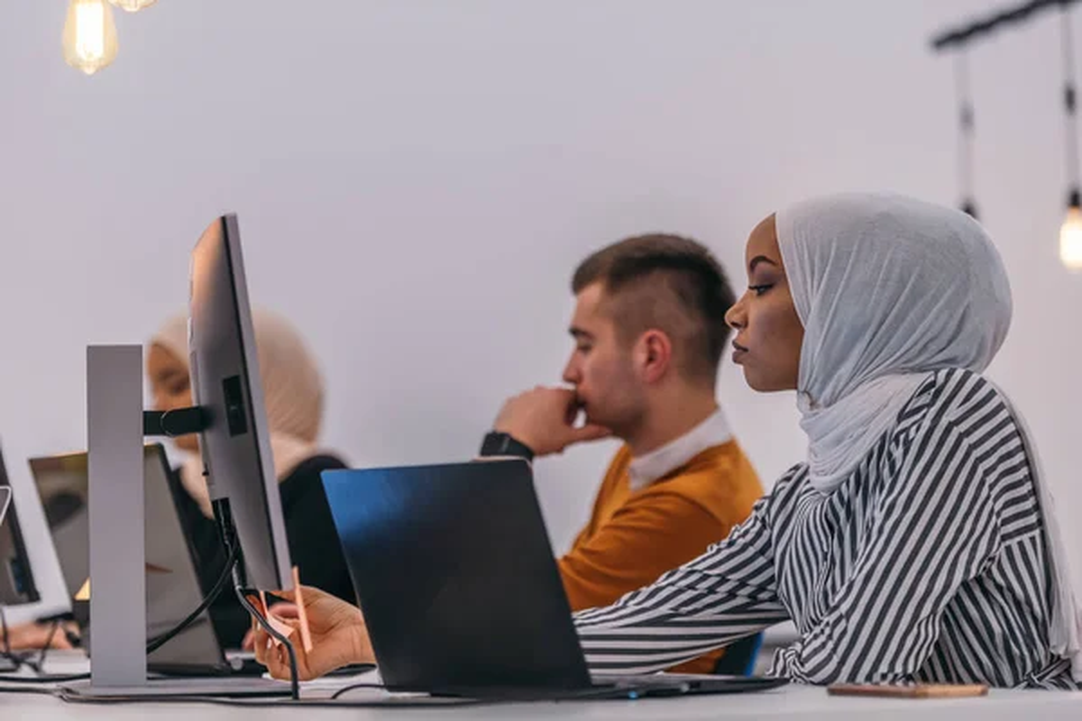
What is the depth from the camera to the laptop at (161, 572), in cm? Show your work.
Edges: (86, 454), (151, 671)
Actual size across the line of sight ≈ 28.0 cm
Size in the image = √((151 − 86)² + (671 − 454)²) = 227 px
Focal length ≈ 2910 px
Distance from the camera = focal length × actual size / size in the image = 2910 × 28.0 / 227 = 358.9 cm
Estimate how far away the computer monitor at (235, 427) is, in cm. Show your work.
Edges: (206, 228), (266, 593)
Actual size across the line of sight ≈ 37.9 cm
Size in the image = √((266 − 206)² + (593 − 228)²) = 370 px
Distance from the camera = focal length × actual size / size in the image = 2910 × 37.9 / 370 = 298.1 cm
